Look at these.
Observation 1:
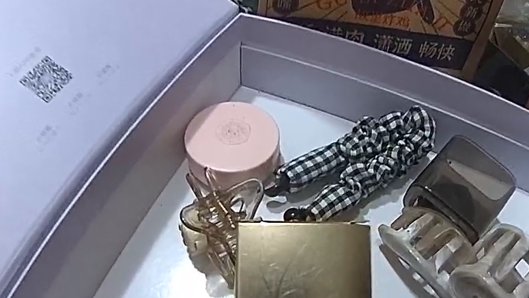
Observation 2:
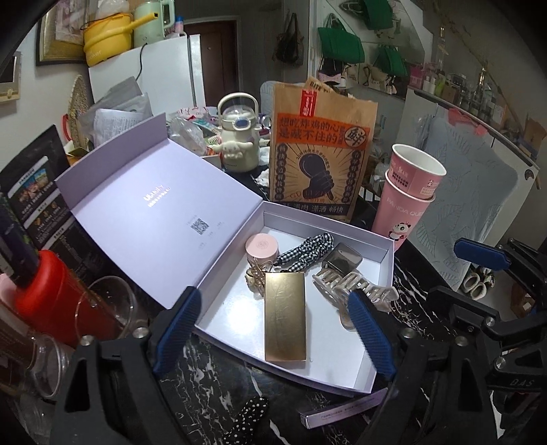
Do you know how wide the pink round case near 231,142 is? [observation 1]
0.049 m
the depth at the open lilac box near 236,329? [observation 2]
0.251 m
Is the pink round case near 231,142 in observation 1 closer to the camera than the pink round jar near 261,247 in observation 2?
yes
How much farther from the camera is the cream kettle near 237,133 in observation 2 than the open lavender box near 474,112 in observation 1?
0.214 m
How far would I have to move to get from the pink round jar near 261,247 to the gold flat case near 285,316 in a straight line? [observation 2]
0.130 m
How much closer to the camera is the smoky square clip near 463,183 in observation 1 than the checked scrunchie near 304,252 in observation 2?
0.122 m
